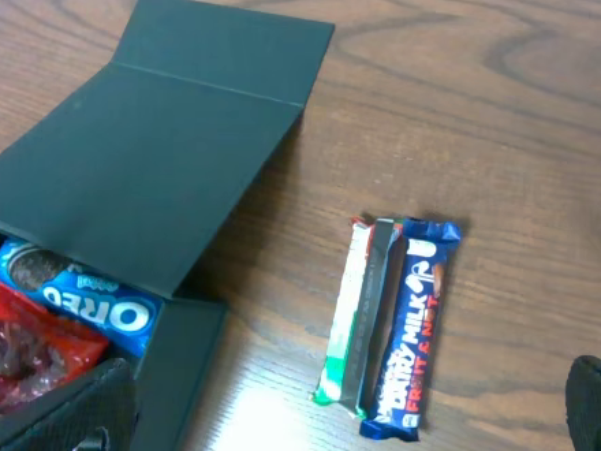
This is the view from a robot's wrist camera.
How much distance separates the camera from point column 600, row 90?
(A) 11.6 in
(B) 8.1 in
A
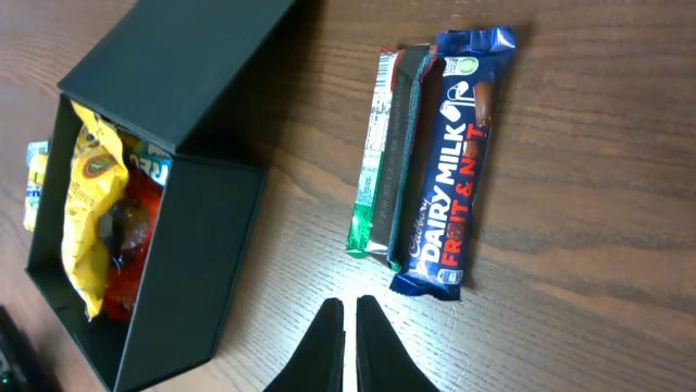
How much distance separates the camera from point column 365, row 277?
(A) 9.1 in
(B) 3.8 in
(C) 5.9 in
A
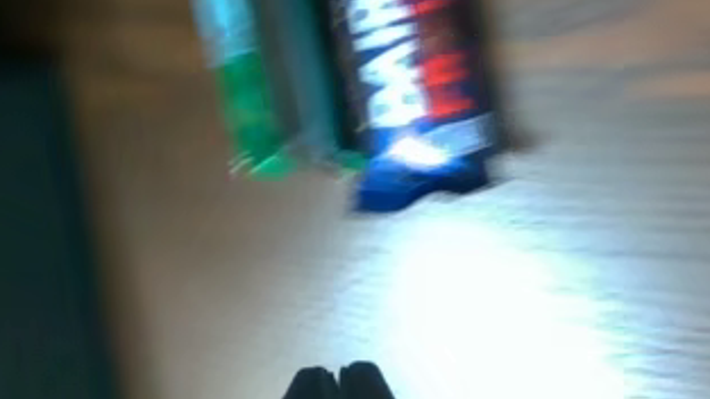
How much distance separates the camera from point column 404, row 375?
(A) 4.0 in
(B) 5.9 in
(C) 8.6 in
C
